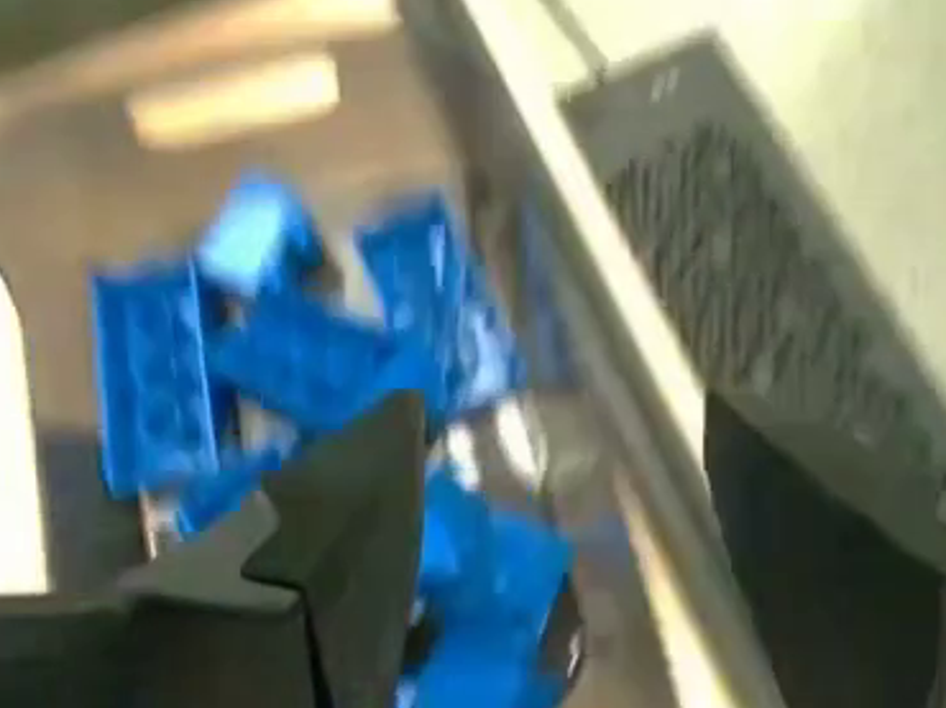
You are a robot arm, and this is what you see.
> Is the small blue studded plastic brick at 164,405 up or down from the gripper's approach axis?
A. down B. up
A.
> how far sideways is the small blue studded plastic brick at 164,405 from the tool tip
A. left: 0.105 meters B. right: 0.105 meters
A.
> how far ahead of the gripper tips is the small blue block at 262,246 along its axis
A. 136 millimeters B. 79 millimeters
A.
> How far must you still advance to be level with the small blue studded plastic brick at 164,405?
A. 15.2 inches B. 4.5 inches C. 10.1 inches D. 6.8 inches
B.
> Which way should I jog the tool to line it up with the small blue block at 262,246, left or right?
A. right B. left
B.
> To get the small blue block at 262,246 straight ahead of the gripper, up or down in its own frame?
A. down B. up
A.
